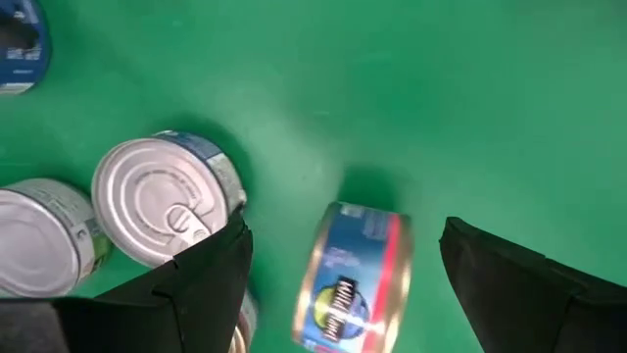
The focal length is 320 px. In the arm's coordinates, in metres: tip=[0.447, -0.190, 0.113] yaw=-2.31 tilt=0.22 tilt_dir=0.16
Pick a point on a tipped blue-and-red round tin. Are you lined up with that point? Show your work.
Tipped blue-and-red round tin: pixel (352, 277)
Where the gripper would land: (359, 178)
Error right in the image ≈ 0.002 m
Error up in the image ≈ -0.027 m
Image right, in the arm's axes = (cos(yaw), sin(yaw)) = (cos(-2.31), sin(-2.31)) = (-0.674, -0.739)
Image up, in the arm's axes = (-sin(yaw), cos(yaw)) = (0.739, -0.674)
Move = error right * image right + error up * image up = 0.002 * (-0.674, -0.739) + (-0.027) * (0.739, -0.674) = (-0.021, 0.017) m
Goal = tip + move = (0.447, -0.190) + (-0.021, 0.017) = (0.426, -0.173) m
Length of the move = sqrt((-0.021)^2 + 0.017^2) = 0.027 m
Lined up (within 0.02 m)? 0.027 >= 0.02, so no
